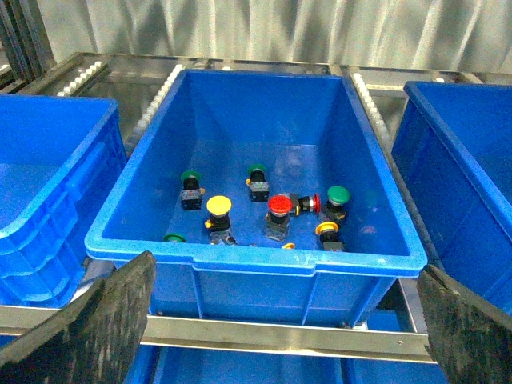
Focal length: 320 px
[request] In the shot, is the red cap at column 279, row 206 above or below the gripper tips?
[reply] Above
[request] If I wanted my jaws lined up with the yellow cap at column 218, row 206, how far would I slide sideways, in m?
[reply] Left: 0.069m
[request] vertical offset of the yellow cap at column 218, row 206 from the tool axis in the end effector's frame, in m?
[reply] Down: 0.204m
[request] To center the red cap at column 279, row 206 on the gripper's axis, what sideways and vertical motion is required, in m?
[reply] Right: 0.030m, down: 0.202m
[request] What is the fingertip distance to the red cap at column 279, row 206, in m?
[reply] Around 0.415m
